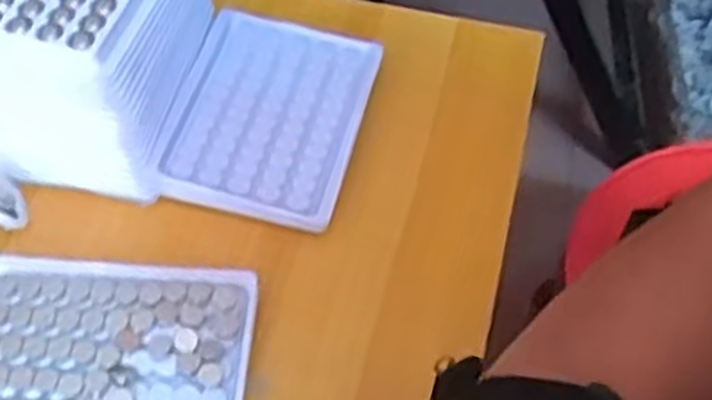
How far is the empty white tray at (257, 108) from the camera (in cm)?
49.5
